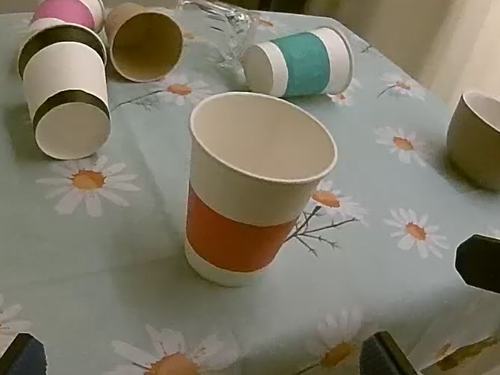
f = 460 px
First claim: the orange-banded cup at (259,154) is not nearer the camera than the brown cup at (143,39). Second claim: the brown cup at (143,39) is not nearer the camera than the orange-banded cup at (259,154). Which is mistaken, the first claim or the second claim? the first claim
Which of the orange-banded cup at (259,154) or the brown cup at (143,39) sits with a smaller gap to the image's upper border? the brown cup
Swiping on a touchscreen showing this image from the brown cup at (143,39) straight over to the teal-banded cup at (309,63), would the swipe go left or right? right
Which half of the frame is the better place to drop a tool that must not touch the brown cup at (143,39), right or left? right
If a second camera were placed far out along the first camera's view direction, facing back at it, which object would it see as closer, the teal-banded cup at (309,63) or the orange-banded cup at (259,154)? the teal-banded cup
